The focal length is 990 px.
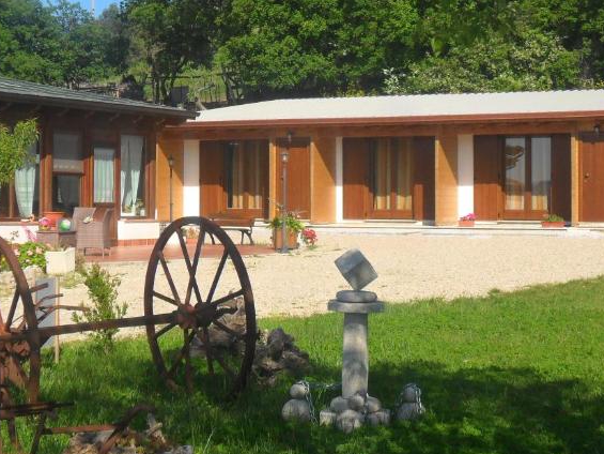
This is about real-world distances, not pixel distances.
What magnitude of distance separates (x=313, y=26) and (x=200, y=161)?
12.6m

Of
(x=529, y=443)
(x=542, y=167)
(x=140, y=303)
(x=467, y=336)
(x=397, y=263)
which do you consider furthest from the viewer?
(x=542, y=167)

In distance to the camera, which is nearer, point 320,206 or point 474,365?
point 474,365

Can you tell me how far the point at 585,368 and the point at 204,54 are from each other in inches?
1443

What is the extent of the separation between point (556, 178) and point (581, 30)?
61.3 ft

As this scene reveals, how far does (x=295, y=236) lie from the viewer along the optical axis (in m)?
18.6

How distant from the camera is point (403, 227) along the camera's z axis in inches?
931

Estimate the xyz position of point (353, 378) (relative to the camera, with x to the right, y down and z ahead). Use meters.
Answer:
(0.32, 0.93, 6.14)

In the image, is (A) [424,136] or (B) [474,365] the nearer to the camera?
(B) [474,365]

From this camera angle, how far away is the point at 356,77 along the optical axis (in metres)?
39.4

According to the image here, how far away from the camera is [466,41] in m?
5.89

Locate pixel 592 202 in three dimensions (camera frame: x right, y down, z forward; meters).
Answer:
(6.60, -0.55, 22.23)

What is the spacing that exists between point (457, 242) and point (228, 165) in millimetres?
8610

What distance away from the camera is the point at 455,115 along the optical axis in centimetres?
2282

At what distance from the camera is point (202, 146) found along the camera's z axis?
2707 centimetres

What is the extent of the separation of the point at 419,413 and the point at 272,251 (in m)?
12.5

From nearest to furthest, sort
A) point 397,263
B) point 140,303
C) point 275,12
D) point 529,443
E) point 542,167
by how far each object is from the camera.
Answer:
point 529,443
point 140,303
point 397,263
point 542,167
point 275,12

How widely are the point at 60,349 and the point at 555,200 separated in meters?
17.5

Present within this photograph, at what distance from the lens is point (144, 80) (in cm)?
4585

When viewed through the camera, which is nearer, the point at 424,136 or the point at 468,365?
the point at 468,365

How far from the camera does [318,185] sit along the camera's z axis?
25.0 m

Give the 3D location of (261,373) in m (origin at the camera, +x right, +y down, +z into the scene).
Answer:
(-0.29, 1.04, 7.16)

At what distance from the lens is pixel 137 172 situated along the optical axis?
21.5m
